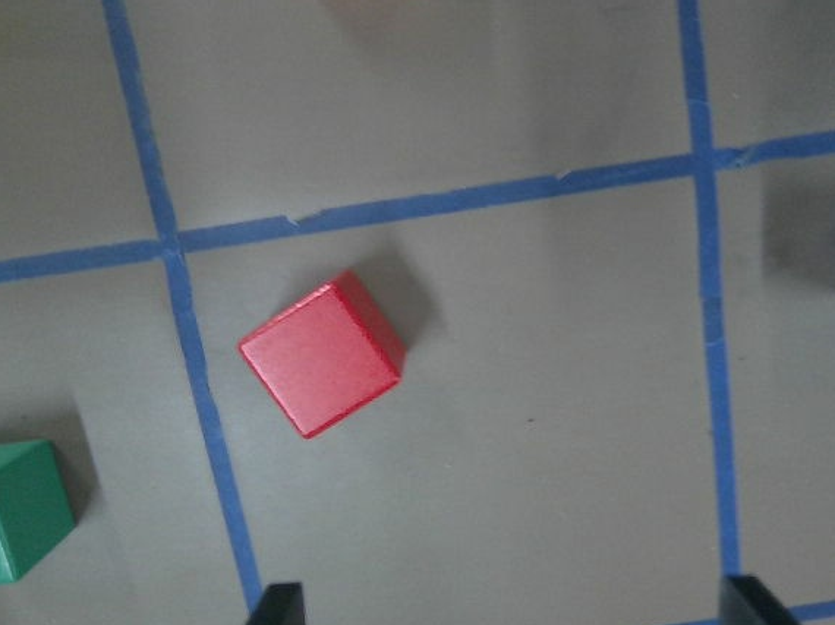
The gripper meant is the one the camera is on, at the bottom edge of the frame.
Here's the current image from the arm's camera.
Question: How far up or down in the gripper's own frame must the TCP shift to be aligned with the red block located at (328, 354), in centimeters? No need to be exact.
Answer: up by 5 centimeters

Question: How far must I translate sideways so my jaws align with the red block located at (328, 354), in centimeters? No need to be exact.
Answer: left by 6 centimeters

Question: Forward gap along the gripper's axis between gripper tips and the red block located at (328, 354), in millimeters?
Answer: around 117 millimeters

